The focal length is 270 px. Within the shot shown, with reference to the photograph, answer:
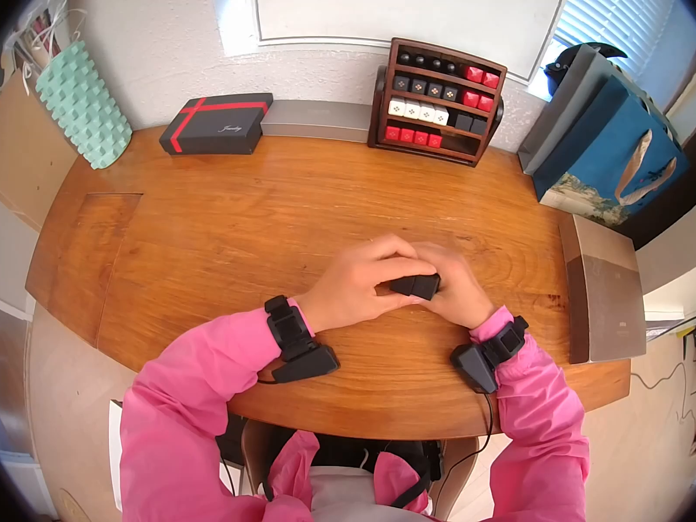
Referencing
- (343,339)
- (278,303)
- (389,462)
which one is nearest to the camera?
(278,303)

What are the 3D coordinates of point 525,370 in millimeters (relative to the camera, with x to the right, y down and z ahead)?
(202, 128, 240)

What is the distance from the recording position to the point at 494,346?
0.265 metres

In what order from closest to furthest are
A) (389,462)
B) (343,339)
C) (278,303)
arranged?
1. (278,303)
2. (343,339)
3. (389,462)

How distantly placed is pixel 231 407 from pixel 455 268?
306 mm

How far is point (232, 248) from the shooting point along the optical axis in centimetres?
34.2

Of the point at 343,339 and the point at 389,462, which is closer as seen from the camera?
the point at 343,339

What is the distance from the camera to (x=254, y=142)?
0.400 meters

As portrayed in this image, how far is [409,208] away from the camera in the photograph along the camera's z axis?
0.375m

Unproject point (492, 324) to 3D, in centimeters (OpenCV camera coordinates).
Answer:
(16.2, 7.3, 26.5)

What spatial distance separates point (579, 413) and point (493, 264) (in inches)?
10.20

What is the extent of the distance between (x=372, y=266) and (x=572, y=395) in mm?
304

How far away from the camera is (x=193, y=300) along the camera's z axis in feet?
1.025

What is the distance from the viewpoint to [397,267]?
0.249m

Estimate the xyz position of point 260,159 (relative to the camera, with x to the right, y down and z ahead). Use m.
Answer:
(-0.146, -0.165, 0.404)

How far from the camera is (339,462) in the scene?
1.194 feet

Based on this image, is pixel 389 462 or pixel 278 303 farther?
pixel 389 462

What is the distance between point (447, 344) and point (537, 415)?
15.6 centimetres

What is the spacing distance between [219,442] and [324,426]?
15.07 inches

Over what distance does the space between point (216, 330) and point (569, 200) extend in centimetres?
58.6

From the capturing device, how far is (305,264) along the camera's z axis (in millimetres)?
339

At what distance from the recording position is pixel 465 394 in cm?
27.9

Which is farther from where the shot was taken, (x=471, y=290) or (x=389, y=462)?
(x=389, y=462)
